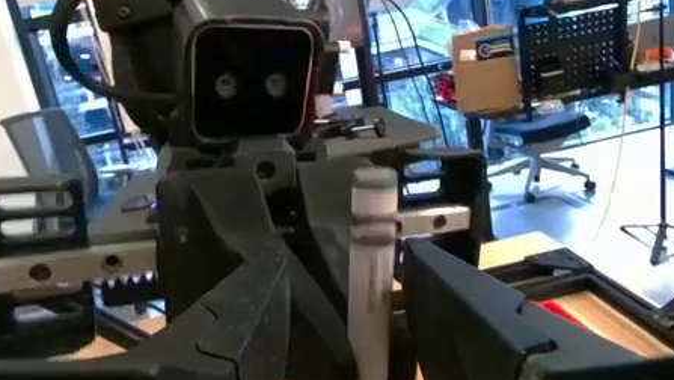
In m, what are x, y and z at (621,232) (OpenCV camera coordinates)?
(1.437, 0.215, 2.557)

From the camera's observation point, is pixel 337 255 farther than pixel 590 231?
No

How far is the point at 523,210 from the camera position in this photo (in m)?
3.034

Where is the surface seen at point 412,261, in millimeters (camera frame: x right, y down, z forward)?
(15, 14, 98)

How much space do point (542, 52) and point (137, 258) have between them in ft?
7.339

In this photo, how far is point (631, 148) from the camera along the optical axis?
3532 millimetres

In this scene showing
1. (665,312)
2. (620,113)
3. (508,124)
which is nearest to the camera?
(665,312)

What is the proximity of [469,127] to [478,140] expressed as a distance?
0.309 ft

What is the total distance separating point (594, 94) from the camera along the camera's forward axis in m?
2.176

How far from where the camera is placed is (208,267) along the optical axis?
0.472 ft

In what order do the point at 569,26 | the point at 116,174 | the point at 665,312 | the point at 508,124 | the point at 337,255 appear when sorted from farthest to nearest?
the point at 508,124
the point at 116,174
the point at 569,26
the point at 665,312
the point at 337,255

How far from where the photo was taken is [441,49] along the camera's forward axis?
141.47 inches

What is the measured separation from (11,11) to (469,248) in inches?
148.89

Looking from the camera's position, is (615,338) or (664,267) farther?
(664,267)

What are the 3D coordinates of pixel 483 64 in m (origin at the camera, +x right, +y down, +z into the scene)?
(0.648, -0.563, 2.199)

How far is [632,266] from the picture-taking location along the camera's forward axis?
2259mm

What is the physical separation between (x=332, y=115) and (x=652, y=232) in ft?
6.811

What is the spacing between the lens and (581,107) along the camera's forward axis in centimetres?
339.8

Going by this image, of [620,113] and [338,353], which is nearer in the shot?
[338,353]

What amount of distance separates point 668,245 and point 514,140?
1.128 metres

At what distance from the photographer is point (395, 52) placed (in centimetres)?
347.3

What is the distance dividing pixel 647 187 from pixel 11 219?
3509 millimetres

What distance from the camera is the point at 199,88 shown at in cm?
17.1
